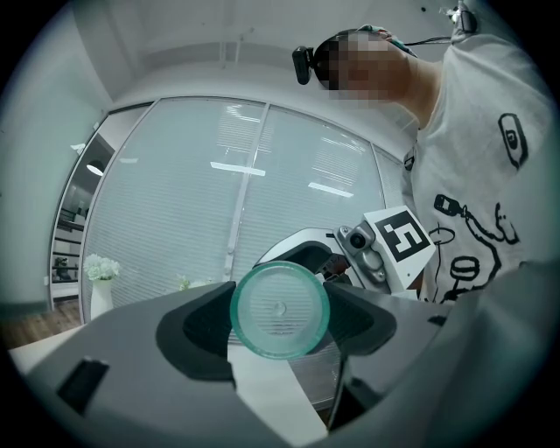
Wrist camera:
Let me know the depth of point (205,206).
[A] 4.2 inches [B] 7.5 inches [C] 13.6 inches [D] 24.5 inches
D
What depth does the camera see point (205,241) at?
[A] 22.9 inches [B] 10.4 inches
A
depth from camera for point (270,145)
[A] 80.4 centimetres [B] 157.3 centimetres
A
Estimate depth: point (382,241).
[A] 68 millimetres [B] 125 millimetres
B
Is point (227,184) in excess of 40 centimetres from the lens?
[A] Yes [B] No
A
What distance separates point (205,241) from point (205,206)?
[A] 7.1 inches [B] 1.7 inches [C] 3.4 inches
A
